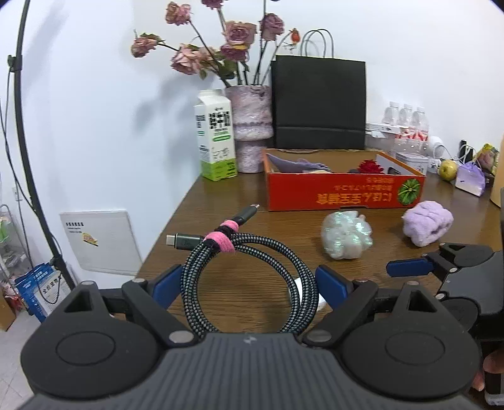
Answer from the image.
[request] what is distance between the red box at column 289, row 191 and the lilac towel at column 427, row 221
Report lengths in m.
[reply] 0.233 metres
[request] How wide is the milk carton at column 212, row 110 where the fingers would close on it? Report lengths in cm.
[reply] 9.0 centimetres
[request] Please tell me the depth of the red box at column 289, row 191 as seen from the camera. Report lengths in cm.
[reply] 39.6 centimetres
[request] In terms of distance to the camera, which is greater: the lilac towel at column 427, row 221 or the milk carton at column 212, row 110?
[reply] the milk carton
